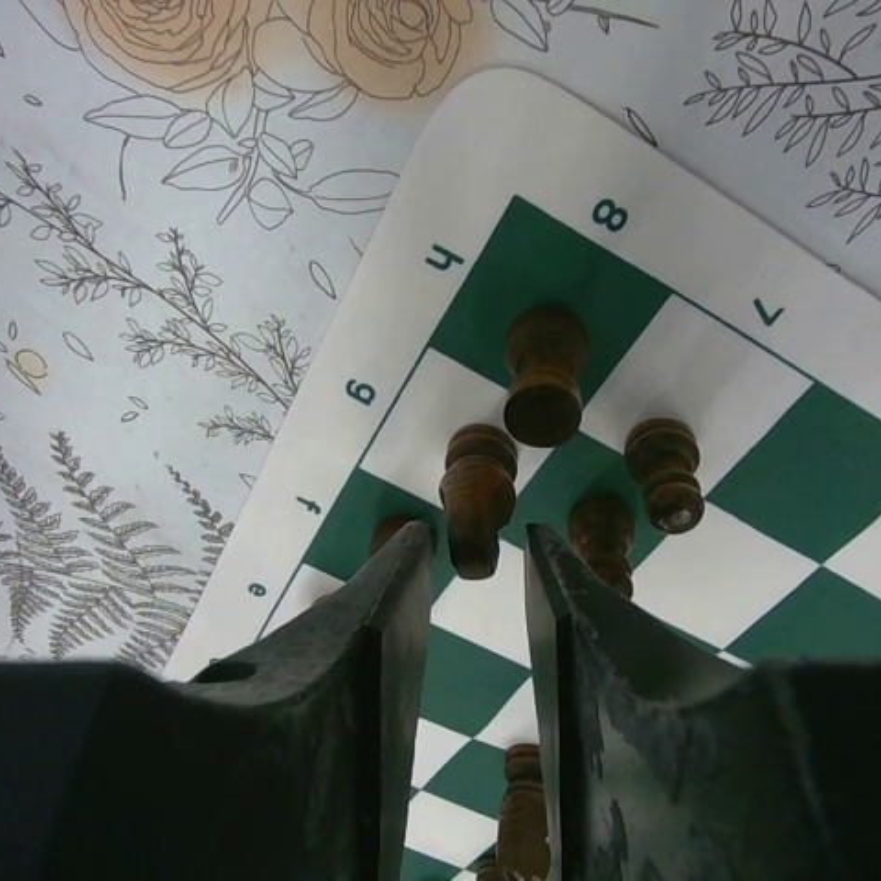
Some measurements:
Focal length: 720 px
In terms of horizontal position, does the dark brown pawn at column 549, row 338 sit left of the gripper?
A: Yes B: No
B: No
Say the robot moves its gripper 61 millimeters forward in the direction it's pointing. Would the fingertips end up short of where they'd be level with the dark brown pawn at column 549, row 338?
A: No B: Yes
A: No
